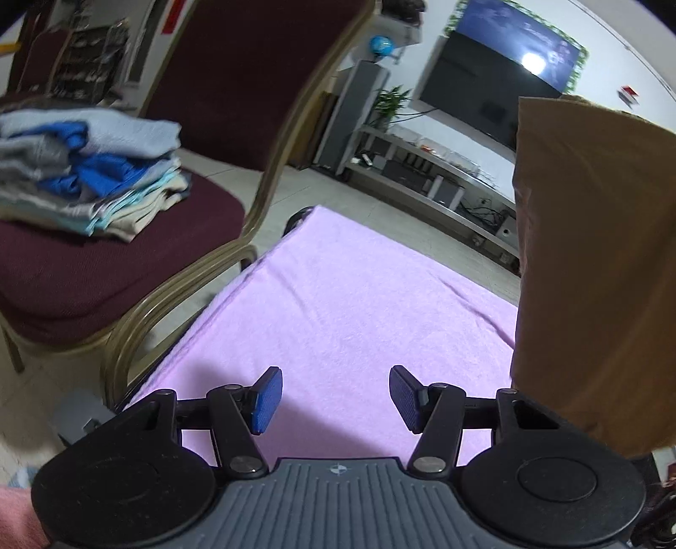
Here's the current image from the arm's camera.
(1) Of the purple-covered table @ <350, 304> and the low media shelf @ <430, 186>, which sits deeper in the scene?
Solution: low media shelf
(2) Estimate depth: the maroon banquet chair @ <237, 139>. (Unit: meters) Leave out the unit.
Solution: 0.44
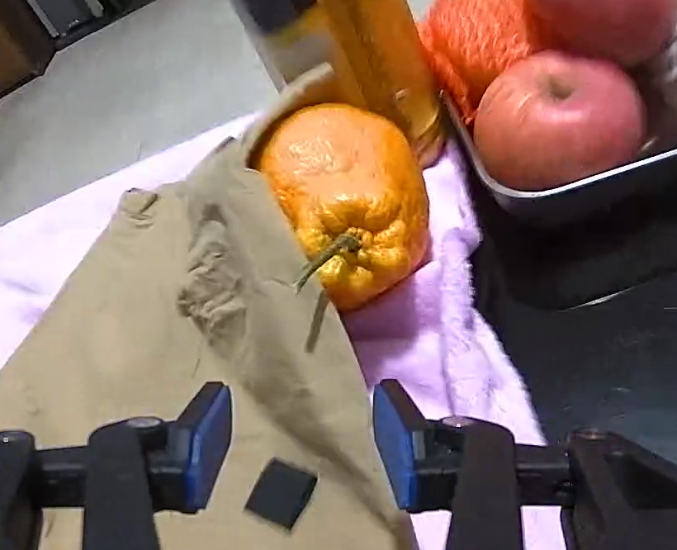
(3) Of point <566, 473> and point <226, 68>, which sits deeper in the scene?
Solution: point <226, 68>
(4) Estimate depth: point <556, 257>. (Unit: meters) Leave out the unit.
Solution: 0.28
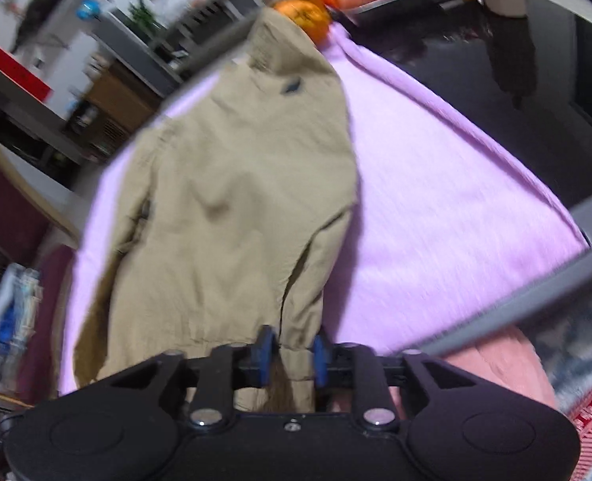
(5) Of the sleeve @ <311, 274> and the orange @ <304, 12>, which sits deeper in the scene?
Solution: orange
(6) Estimate depth: point <380, 27>. (Unit: meters) Leave out the unit.
Solution: 0.34
